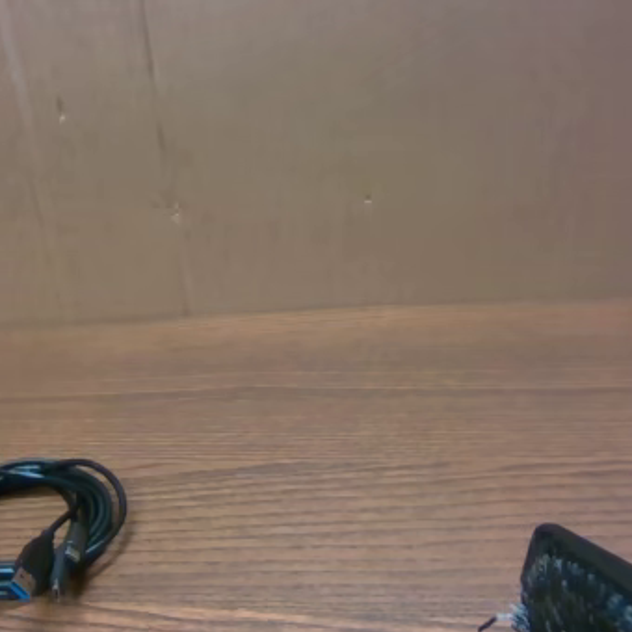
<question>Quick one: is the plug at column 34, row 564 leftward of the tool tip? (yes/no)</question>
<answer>Yes.</answer>
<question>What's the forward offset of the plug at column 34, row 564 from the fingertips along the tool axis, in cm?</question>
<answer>16.8 cm.</answer>
